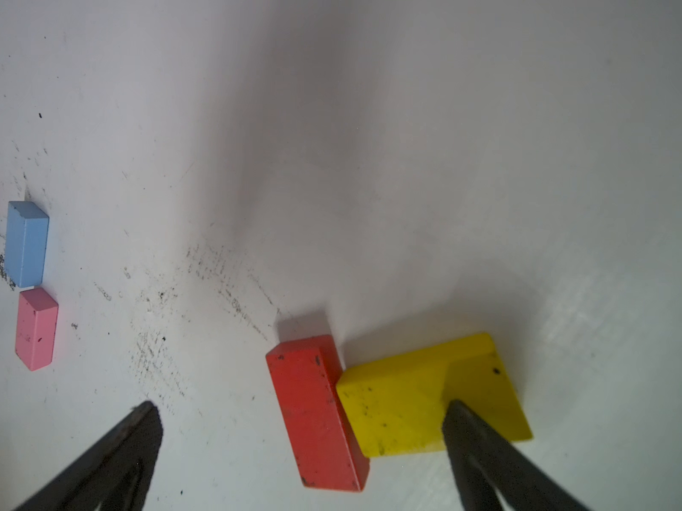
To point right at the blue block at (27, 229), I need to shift 21.1 centimetres to the left and 0.5 centimetres up.
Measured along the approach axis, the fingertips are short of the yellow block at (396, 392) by 1.3 centimetres.
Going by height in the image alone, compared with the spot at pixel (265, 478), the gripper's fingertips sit higher.
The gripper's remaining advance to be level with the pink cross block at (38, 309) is 12.1 centimetres.
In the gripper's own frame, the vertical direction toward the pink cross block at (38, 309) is down.
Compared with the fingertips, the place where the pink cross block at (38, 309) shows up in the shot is higher.
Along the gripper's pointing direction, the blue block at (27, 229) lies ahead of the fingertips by 13.8 centimetres.
